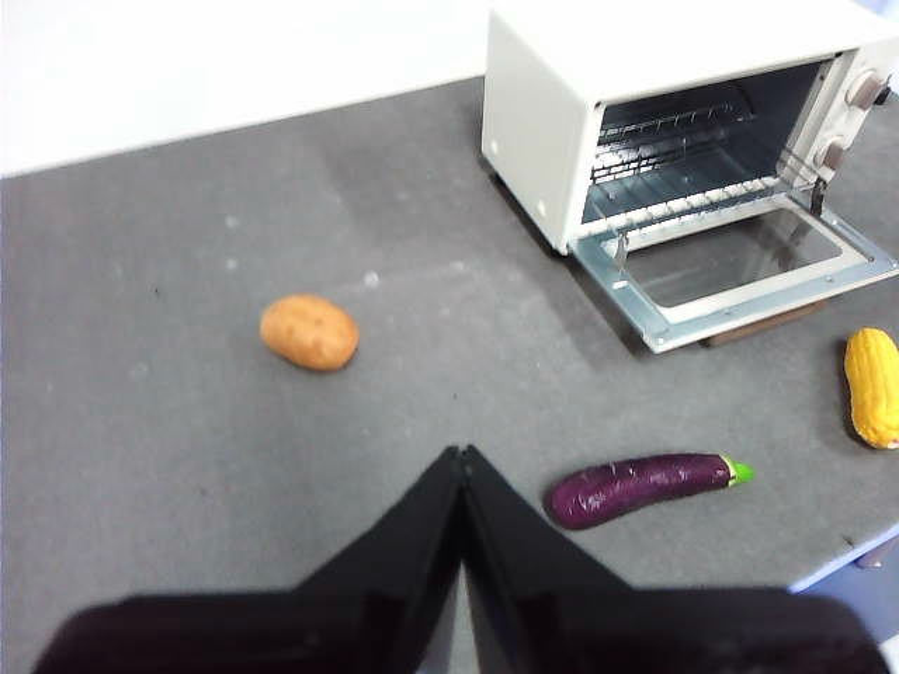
For a two-finger grasp, how wide is the eggplant located at 594,494? Tell me briefly.
The eggplant located at 594,494 is approximately 3.4 centimeters in width.

Please compare the eggplant located at 594,494 and the potato located at 304,329 and say which is nearer to the camera. Answer in a sentence.
Of the potato located at 304,329 and the eggplant located at 594,494, the one nearer the lens is the eggplant.

will need to grip the potato located at 304,329, how wide is it
Tell me briefly.
The potato located at 304,329 measures 6.2 centimeters across.

Let me know the length of the potato located at 304,329. Answer in a sentence.
The estimate for the length of the potato located at 304,329 is 8.9 centimeters.

what length is the eggplant located at 594,494
Answer in a sentence.
At its longest, the eggplant located at 594,494 measures roughly 15.1 centimeters.

